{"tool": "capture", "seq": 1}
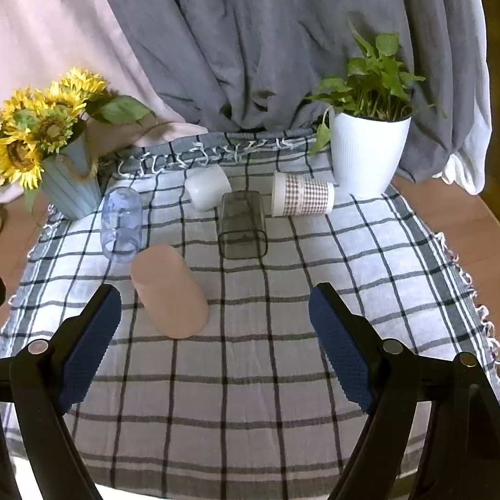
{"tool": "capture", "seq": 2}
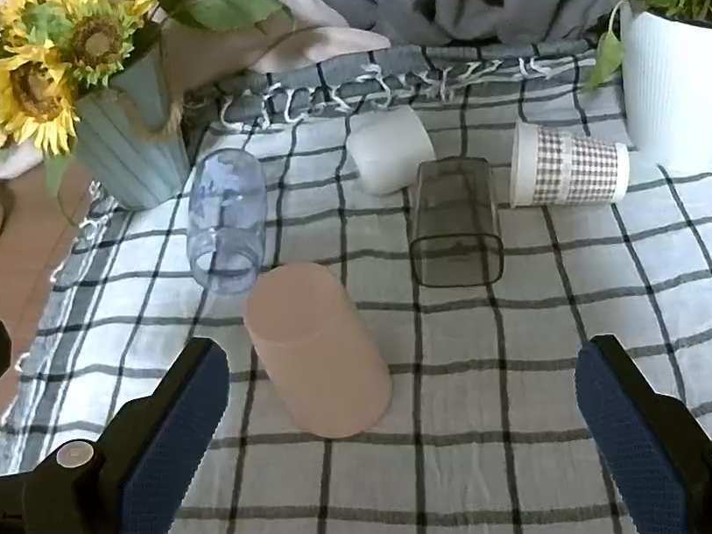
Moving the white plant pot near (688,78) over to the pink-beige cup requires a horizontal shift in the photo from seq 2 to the left.
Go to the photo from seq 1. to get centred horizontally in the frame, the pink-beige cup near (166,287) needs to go right.
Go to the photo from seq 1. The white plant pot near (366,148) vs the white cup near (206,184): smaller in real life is the white cup.
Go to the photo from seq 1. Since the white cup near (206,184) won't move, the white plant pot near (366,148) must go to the left in the image to meet it.
